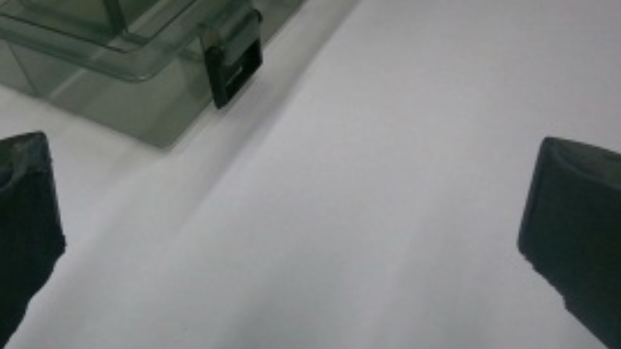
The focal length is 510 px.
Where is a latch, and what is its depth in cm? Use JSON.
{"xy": [231, 31], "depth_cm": 16.4}
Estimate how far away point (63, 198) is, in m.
0.165
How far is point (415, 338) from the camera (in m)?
0.124
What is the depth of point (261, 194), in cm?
15.8
